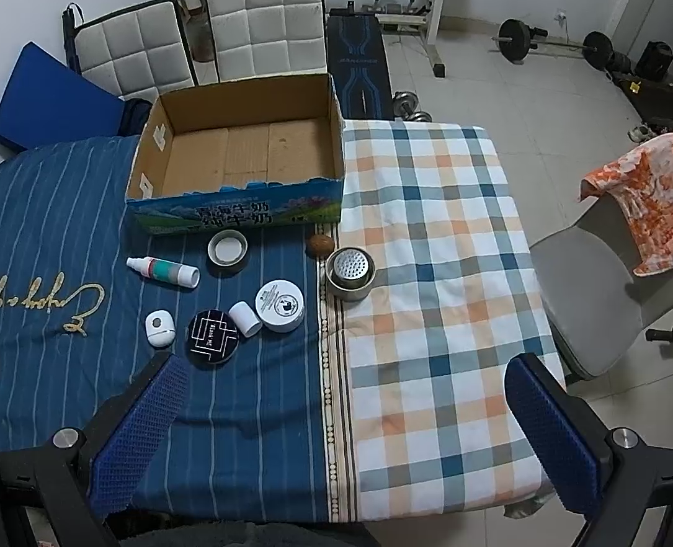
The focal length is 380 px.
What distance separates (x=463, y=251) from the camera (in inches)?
22.82

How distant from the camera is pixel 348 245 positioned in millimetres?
587

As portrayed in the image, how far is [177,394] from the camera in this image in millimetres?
114

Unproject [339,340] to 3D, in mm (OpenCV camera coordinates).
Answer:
(4, 93, 525)

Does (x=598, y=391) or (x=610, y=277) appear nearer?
(x=610, y=277)

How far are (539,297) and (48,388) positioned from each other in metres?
0.805

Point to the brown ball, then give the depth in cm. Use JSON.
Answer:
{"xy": [320, 245], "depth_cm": 56.8}

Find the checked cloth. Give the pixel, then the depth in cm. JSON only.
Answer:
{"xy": [441, 258], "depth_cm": 57.5}

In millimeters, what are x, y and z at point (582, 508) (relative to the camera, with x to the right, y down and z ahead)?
(57, 57, 64)

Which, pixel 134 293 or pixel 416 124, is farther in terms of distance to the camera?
pixel 416 124

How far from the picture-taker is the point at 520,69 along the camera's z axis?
1.951m

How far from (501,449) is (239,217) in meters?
0.512

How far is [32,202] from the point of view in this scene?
1.958 ft

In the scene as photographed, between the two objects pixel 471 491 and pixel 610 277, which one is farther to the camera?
pixel 610 277

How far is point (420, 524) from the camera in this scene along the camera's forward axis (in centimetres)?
98.1

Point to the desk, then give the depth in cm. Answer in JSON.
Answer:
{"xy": [428, 320], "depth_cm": 53.6}

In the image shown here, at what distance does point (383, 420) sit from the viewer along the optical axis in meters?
0.477

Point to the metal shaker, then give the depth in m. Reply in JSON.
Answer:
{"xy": [349, 271], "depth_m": 0.523}

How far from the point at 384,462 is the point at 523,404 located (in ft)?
1.330

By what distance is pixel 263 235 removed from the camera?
59.7cm

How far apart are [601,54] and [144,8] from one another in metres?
2.847
